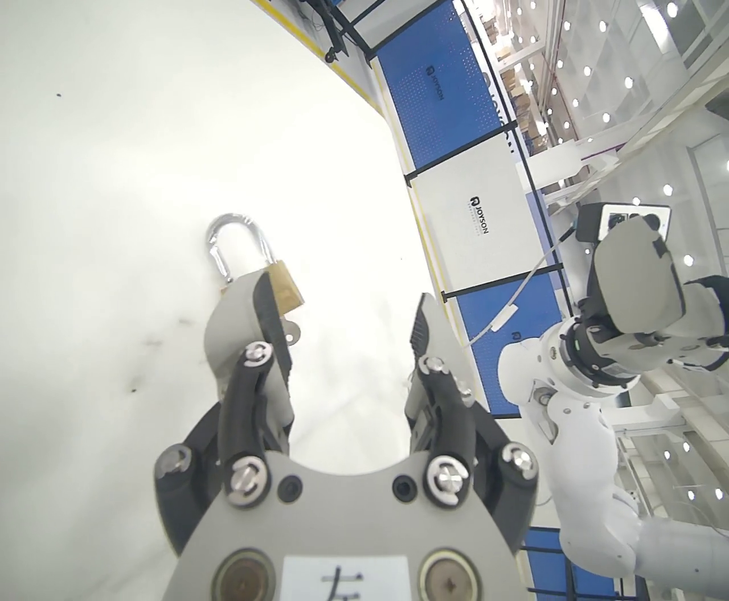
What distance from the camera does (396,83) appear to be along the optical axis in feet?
9.43

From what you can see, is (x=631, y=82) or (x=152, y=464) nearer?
(x=152, y=464)

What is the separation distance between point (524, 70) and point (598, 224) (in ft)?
20.66

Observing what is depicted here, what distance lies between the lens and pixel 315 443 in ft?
0.76

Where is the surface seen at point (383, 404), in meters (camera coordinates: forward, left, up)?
(0.339, -0.036, -0.130)

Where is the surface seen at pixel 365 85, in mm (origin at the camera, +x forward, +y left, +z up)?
(2679, -114, 2180)

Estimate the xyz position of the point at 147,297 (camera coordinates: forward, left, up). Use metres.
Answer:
(0.146, 0.114, 0.001)

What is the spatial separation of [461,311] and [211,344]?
325.8 cm

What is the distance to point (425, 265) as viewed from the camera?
610 mm

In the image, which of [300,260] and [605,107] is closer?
[300,260]

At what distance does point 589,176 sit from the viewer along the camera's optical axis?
458.8 centimetres

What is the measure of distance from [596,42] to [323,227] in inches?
245.09

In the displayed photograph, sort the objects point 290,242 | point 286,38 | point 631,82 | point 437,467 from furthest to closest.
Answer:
point 631,82 → point 286,38 → point 290,242 → point 437,467

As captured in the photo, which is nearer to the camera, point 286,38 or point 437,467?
point 437,467

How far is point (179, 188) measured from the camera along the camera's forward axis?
0.17 m

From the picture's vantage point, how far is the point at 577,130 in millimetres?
4517

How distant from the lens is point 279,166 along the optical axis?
260 millimetres

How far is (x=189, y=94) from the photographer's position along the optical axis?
0.19m

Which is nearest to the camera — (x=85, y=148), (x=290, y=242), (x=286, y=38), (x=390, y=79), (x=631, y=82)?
(x=85, y=148)

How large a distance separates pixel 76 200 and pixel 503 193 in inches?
124.65

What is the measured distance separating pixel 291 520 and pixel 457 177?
129.07 inches

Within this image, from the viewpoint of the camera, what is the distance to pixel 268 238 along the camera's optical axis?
0.754 ft

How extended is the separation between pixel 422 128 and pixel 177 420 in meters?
3.45
